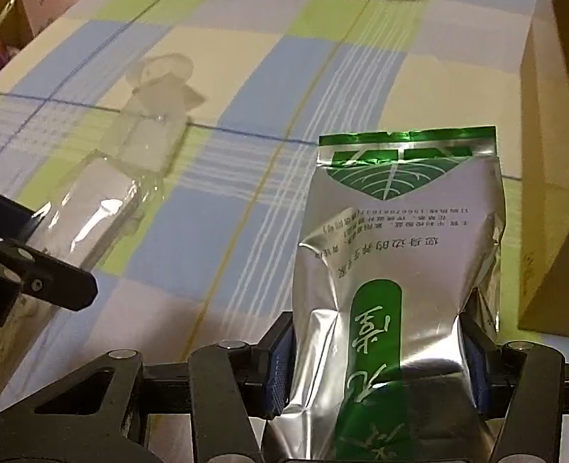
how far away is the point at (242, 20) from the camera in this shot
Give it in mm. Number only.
579

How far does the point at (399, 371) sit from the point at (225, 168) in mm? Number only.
329

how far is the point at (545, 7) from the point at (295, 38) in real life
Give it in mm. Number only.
283

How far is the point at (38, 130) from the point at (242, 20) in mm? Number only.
281

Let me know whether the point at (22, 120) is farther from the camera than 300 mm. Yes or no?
yes

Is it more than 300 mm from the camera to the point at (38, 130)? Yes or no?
yes

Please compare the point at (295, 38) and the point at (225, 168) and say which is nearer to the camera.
point at (225, 168)

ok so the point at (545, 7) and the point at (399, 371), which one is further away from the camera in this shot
point at (545, 7)

